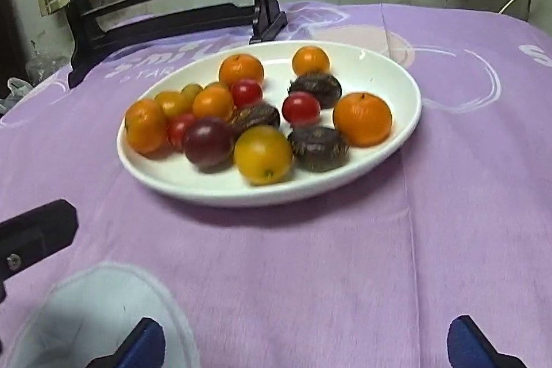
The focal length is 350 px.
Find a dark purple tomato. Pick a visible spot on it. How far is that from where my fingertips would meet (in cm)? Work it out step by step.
Where the fingertips would meet: pixel (310, 318), depth ≈ 12.9 cm
Dark purple tomato: pixel (208, 144), depth ≈ 23.7 cm
Forward = object depth − fingertip depth = 23.7 − 12.9 = 10.8 cm
Right of the fingertips ≈ -7.0 cm
Down from the fingertips ≈ -9.0 cm
Straight-line distance = √(forward² + right² + down²) = √(10.8² + (-7.0)² + (-9.0)²) = 15.7 cm
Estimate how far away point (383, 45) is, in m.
0.379
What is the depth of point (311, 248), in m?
0.211
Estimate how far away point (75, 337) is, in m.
0.177
